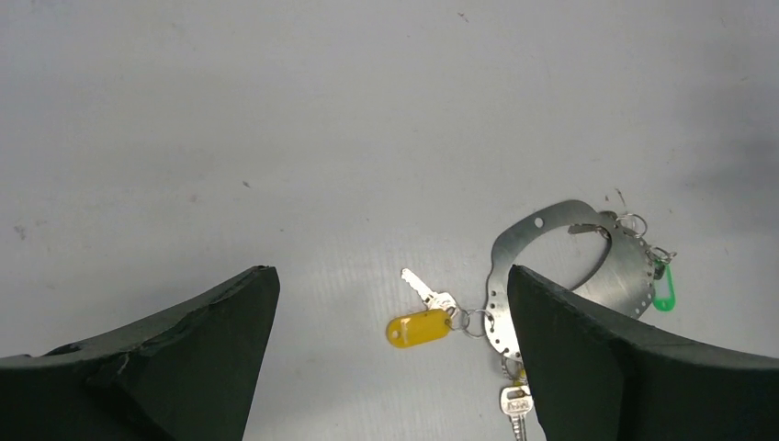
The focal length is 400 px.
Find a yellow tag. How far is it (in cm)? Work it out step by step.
Pixel: (417, 328)
Edges: (387, 336), (449, 320)
Apparent span = √((449 − 387)² + (336 − 320)²) = 64 px
Real span ≈ 4.8 cm
Distance from the camera = focal length × real span ÷ apparent span = 400 × 4.8 ÷ 64 = 30.0 cm
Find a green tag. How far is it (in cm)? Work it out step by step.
Pixel: (663, 302)
Edges: (664, 268), (664, 310)
Apparent span = 310 − 268 = 42 px
Real span ≈ 3.7 cm
Distance from the camera = focal length × real span ÷ apparent span = 400 × 3.7 ÷ 42 = 35.2 cm
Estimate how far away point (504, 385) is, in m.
0.30
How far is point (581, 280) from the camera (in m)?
0.33
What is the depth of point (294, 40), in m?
0.31
